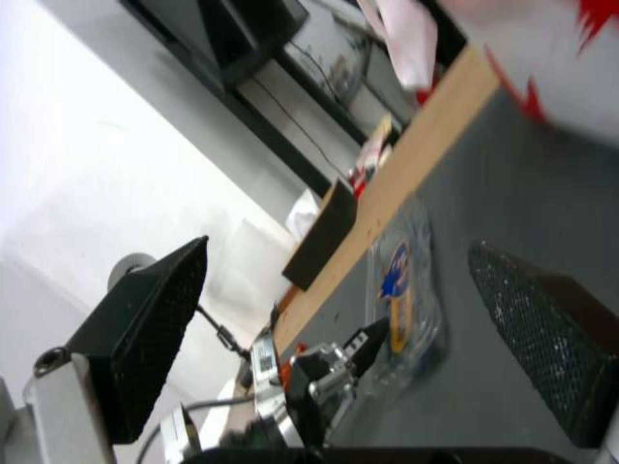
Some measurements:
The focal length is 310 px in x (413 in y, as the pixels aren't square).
Given pixel 423,359 and pixel 216,388, the farther one from the lens is pixel 216,388.
The Euclidean distance from pixel 9,151 to pixel 160,165 measures 538 mm.
Between pixel 358,367 and pixel 539,360, the one that comes first in depth is pixel 539,360.
The z-distance from the camera to pixel 422,182 is 543 mm.
Pixel 9,151 appears at a camera distance of 1008 mm.
The distance between the lens and pixel 160,165 is 929 mm.
The segment joining pixel 422,182 and pixel 216,388 has a length of 1138 mm.
